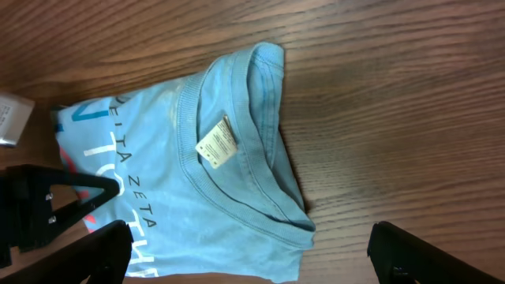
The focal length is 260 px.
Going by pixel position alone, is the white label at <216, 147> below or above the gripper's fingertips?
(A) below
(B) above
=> (B)
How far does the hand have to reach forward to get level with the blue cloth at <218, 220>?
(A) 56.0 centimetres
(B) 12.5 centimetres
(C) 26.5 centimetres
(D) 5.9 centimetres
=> (B)
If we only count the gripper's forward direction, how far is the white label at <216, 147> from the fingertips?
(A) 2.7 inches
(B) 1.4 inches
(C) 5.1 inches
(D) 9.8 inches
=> (C)
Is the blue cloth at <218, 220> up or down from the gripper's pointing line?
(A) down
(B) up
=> (A)
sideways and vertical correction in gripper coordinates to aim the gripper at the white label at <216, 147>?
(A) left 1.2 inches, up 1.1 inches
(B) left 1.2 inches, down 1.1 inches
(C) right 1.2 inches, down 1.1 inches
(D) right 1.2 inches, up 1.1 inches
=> (B)
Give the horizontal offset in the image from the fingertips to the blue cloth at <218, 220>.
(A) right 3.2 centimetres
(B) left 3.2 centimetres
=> (B)
